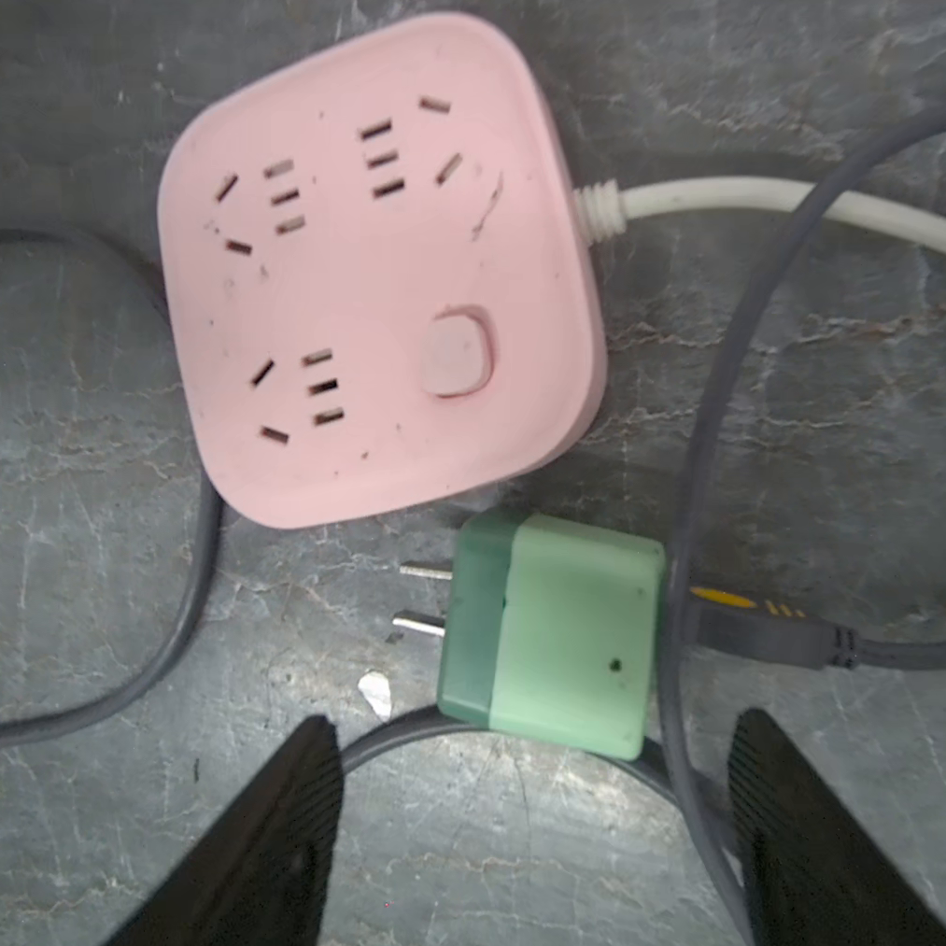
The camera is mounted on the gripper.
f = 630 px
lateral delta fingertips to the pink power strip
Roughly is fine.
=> The side-to-side move that centers the gripper on the pink power strip is 0.03 metres to the left.
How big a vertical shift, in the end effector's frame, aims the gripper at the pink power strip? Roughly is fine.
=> In the eye-in-hand camera, the up/down gap between the gripper's aim and the pink power strip is 0.05 metres up.
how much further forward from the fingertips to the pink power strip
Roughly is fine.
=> Along where the gripper points, the separation between its tips and the pink power strip is 0.07 metres.
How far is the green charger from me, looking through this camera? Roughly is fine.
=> The range from the camera to the green charger is 0.13 metres.
